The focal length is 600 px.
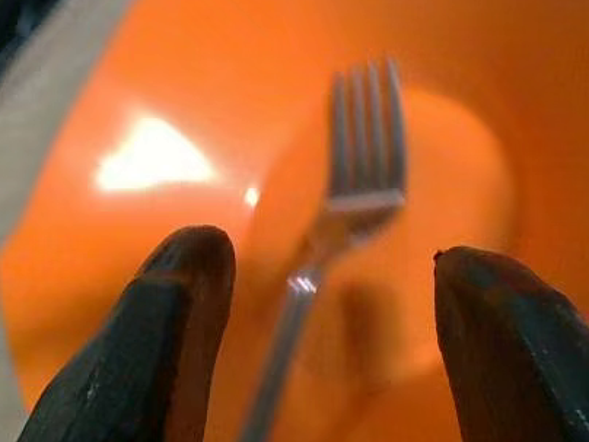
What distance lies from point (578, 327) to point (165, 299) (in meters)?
0.050

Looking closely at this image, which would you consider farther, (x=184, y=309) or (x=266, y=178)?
(x=266, y=178)

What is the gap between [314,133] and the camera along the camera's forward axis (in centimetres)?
18.7

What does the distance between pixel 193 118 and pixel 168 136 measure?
0.40 inches

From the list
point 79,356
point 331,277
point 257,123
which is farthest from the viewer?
point 257,123

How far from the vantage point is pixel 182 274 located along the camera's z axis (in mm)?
81

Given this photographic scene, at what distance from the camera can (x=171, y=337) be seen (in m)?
0.069

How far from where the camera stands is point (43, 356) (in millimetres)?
173

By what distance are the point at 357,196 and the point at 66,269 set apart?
9.6cm

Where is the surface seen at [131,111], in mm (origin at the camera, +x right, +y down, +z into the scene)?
(-54, -37, 196)

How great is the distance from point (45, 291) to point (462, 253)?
0.454 ft

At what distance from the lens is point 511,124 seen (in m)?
0.153

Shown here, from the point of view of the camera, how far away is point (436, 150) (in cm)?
16.4

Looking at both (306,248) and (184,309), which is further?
(306,248)

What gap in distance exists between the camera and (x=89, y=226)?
0.631 feet

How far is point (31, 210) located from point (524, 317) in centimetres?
16.9

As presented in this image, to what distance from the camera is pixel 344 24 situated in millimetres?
173

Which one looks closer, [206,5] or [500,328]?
[500,328]

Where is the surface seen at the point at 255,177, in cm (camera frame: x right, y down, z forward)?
(-1.3, -1.4, 19.5)

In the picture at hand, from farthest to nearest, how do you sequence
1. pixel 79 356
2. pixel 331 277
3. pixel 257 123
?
1. pixel 257 123
2. pixel 331 277
3. pixel 79 356

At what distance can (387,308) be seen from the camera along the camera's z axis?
15.9 cm

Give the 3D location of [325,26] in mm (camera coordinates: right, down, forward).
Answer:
(9, -58, 177)

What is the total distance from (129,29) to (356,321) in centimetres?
12.3
